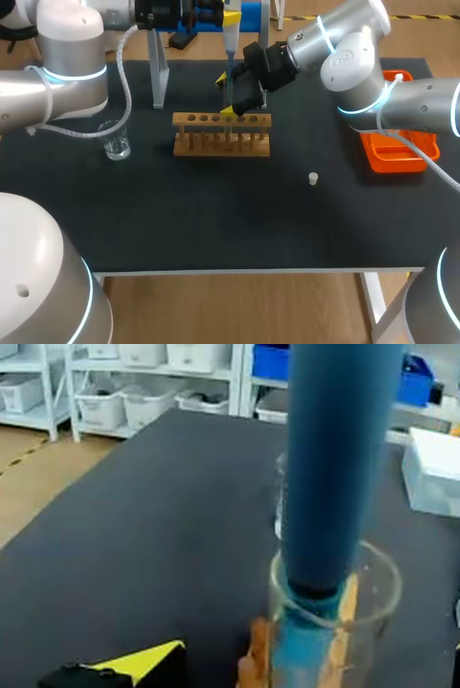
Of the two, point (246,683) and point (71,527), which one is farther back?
Point (71,527).

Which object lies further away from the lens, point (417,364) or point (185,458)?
Point (417,364).

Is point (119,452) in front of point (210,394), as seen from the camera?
Yes.

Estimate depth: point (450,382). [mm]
Around 1845 millimeters.

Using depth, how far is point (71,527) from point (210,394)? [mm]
Around 1888 millimeters.

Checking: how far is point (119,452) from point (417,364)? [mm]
Around 1825 millimeters.

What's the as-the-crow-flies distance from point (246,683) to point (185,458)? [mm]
Around 366 millimeters.

